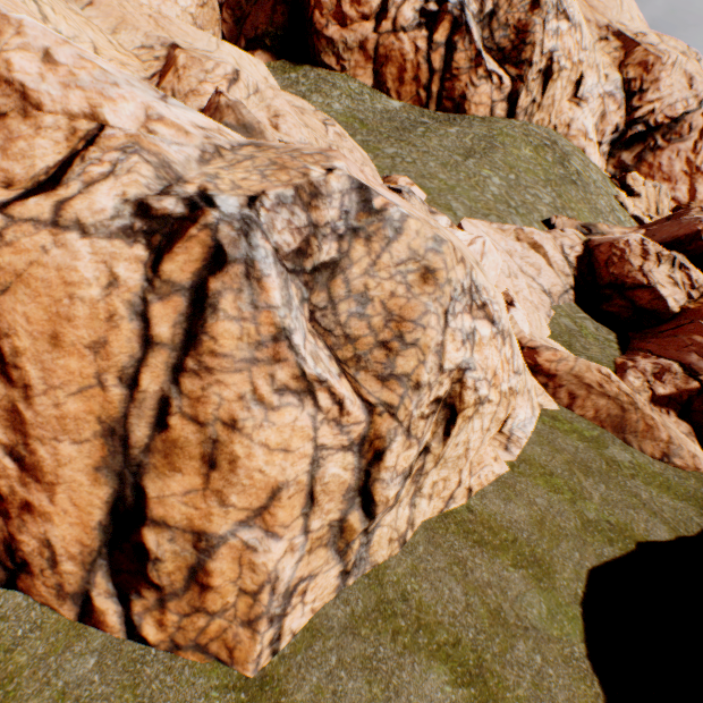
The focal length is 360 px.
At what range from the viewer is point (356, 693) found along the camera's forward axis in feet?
21.7

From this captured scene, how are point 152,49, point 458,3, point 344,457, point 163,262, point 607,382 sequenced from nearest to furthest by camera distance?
1. point 163,262
2. point 344,457
3. point 607,382
4. point 152,49
5. point 458,3

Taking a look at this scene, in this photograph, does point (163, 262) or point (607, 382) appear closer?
point (163, 262)

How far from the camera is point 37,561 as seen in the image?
662cm

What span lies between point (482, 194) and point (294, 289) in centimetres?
2463

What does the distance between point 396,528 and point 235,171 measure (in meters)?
8.62

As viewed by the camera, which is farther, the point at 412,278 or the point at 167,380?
the point at 412,278

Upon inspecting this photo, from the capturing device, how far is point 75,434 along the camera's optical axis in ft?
20.4

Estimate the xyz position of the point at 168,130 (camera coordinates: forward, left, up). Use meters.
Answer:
(7.40, 3.74, 4.49)

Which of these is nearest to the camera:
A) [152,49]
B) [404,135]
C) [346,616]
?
[346,616]

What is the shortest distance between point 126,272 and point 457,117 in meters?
42.6

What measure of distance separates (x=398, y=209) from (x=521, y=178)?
2925cm

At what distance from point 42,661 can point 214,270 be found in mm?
7400

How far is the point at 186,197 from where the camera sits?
637cm

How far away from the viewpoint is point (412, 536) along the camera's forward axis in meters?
9.12

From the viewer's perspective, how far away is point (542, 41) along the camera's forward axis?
37583mm

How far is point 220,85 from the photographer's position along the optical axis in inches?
701

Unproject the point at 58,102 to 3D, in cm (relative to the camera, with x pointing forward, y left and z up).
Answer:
(687, 554, 470)

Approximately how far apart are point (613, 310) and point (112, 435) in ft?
81.9

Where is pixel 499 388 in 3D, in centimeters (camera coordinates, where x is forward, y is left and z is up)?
(935, -381, -95)

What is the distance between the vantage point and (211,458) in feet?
20.3

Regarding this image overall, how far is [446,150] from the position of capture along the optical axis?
31.1 metres

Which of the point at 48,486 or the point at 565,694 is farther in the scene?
the point at 565,694
